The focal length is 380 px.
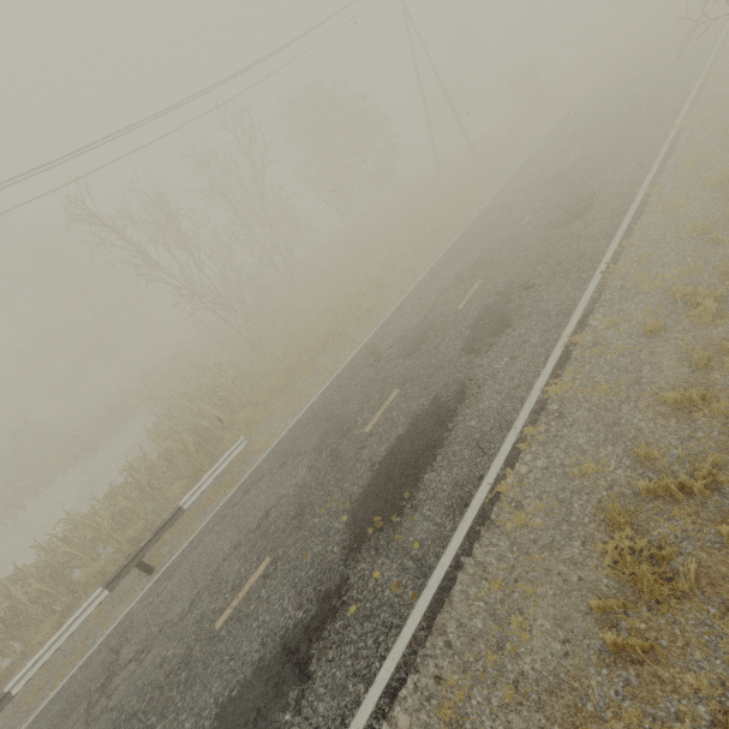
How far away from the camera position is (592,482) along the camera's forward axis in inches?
237

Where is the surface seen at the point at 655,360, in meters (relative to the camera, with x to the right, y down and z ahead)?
(5.33, -0.06, 7.11)

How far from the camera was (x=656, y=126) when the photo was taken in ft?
48.6

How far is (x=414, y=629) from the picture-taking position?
5.58 metres

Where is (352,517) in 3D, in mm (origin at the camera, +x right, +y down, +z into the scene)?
(-251, 3105, 7761)

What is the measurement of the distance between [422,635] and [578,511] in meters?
2.96

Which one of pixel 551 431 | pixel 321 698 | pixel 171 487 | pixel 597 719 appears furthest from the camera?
pixel 171 487

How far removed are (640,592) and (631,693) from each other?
1079mm

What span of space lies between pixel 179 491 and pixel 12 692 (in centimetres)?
567

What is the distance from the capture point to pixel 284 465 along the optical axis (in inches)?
420

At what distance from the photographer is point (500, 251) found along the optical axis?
44.7ft

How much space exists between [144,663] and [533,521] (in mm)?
8216

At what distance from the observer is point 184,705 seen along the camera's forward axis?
648 centimetres

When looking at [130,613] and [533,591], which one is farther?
[130,613]

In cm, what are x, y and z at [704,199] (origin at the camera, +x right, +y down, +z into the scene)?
(875, -424, 1006)

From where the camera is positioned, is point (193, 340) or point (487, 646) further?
point (193, 340)

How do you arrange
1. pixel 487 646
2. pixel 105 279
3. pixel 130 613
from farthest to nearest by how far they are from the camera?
pixel 105 279 > pixel 130 613 > pixel 487 646

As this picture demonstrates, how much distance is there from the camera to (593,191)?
13379 millimetres

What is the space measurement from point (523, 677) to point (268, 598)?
4.67 meters

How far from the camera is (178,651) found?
7475mm

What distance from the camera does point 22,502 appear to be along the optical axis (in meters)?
23.2

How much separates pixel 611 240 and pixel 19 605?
20091 mm

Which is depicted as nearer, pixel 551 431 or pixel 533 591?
pixel 533 591
